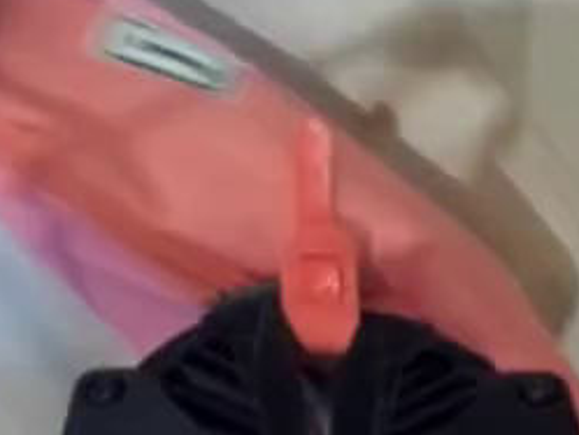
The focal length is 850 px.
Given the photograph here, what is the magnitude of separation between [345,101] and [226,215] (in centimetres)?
9.7

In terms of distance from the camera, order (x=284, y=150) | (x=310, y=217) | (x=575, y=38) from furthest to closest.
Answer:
1. (x=575, y=38)
2. (x=284, y=150)
3. (x=310, y=217)

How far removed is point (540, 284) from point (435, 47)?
0.09 metres

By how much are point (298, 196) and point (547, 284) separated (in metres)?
0.12

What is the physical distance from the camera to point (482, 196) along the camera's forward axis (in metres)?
0.29

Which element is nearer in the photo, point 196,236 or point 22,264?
point 196,236

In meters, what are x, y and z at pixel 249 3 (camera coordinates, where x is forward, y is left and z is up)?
(0.296, 0.013, 0.073)

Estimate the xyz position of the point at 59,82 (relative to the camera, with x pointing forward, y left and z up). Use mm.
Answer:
(218, 57, 34)

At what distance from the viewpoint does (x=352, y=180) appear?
0.21 m

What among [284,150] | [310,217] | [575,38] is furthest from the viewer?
[575,38]

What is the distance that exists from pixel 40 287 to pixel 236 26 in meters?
0.13

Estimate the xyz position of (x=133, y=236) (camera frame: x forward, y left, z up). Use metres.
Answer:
(0.210, 0.038, -0.005)

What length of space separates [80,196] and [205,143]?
0.03 metres

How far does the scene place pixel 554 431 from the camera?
0.491 feet

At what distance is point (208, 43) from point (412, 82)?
0.09m

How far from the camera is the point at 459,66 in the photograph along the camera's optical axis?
286 millimetres

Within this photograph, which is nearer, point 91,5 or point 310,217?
point 310,217

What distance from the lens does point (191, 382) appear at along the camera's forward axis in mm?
169

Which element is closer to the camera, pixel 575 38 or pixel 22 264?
pixel 575 38

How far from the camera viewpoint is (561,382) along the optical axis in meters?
0.16

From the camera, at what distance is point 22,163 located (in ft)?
0.68

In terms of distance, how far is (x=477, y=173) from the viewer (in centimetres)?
29.2

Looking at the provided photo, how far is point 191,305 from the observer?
0.22 metres
